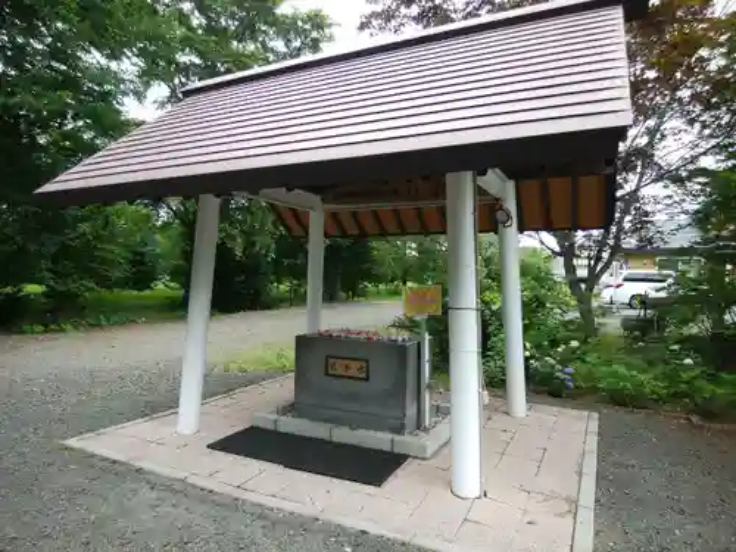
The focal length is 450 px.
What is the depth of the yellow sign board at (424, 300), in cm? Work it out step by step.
Edges: (403, 300), (441, 300)
Actual size: about 35.0 cm
Apparent size = 441 - 403 = 38 px
Distance from the camera = focal length * actual size / apparent size = 450 * 35.0 / 38 = 414.5 cm
